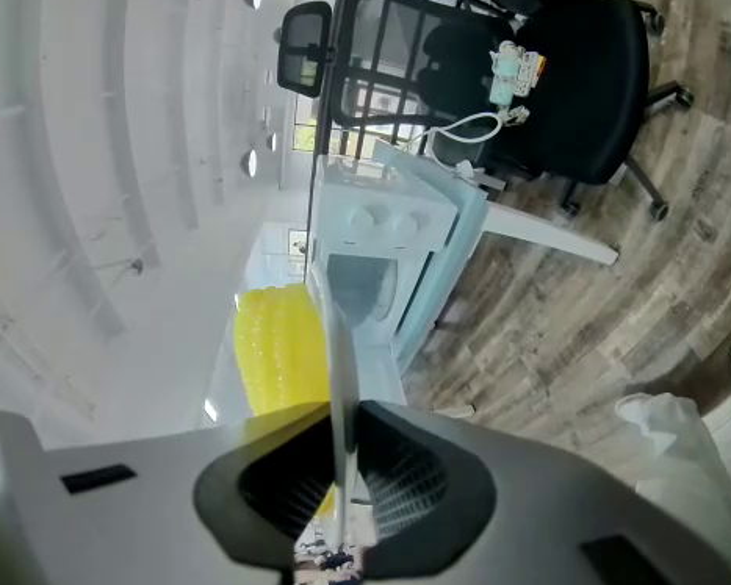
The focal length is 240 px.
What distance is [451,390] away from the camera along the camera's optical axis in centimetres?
153.5

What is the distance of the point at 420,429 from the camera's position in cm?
7.4

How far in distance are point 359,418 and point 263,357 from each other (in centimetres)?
5.2

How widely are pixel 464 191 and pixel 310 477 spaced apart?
0.450 m

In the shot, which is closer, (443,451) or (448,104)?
(443,451)

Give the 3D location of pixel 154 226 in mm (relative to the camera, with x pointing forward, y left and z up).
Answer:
(2962, 3443, 1089)

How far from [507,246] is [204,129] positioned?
5.472 m

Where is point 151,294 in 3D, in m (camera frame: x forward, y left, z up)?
(2.877, 3.327, -0.048)

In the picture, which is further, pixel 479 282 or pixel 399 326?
pixel 479 282

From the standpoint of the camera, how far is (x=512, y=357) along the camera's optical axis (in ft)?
3.542

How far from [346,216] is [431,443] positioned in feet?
1.104

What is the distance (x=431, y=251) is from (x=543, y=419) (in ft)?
3.352

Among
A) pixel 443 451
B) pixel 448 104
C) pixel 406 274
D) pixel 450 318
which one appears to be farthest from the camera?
pixel 450 318

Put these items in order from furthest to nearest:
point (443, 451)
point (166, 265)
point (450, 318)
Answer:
point (166, 265) → point (450, 318) → point (443, 451)

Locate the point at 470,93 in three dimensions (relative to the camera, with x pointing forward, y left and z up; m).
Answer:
(0.601, -0.351, 0.646)

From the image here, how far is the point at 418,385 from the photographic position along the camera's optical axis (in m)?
1.936

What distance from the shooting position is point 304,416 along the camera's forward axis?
0.084 m

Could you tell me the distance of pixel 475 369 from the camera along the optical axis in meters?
1.339

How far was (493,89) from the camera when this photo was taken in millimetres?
566

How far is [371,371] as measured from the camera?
1.891 ft

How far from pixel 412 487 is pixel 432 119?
0.917 metres

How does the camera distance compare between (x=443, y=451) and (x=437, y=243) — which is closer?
(x=443, y=451)

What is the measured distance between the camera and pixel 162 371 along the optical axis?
7.549 feet
